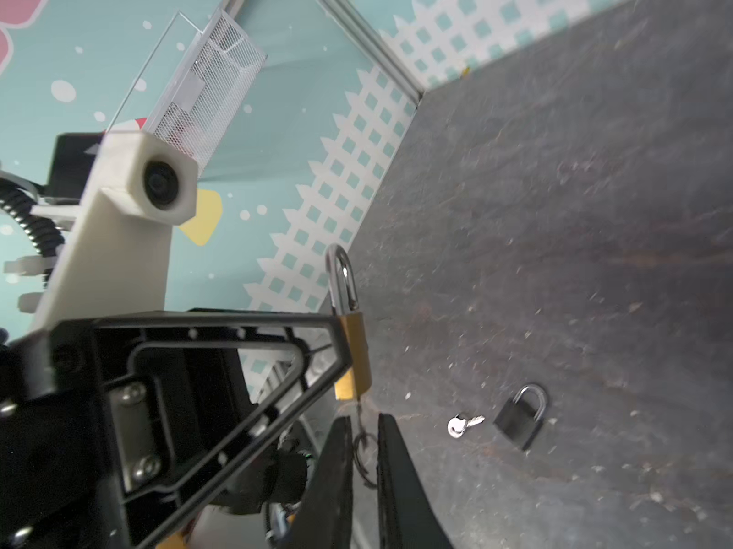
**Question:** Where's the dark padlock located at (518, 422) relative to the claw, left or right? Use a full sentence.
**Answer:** Horizontally, the dark padlock located at (518, 422) is offset from the gripper to the right.

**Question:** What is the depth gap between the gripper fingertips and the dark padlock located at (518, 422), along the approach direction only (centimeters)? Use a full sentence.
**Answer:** In the gripper's forward direction, the gap from the tips to the dark padlock located at (518, 422) measures 12.3 centimeters.

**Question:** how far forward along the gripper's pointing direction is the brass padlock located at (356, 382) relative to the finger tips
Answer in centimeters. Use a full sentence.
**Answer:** For the fingertips to be even with the brass padlock located at (356, 382), the arm must advance 1.0 centimeters.

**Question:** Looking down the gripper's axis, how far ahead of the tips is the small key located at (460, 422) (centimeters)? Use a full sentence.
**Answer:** The along-axis distance from the fingertips to the small key located at (460, 422) works out to 15.8 centimeters.

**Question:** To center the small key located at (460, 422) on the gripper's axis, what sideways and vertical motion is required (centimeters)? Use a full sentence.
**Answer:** The alignment correction needed for the small key located at (460, 422) in the gripper's frame is 10.3 centimeters to the right and 20.1 centimeters down.

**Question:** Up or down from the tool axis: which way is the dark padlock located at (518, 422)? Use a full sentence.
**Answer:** For pointing at the dark padlock located at (518, 422), the required vertical shift in the tool frame is down.

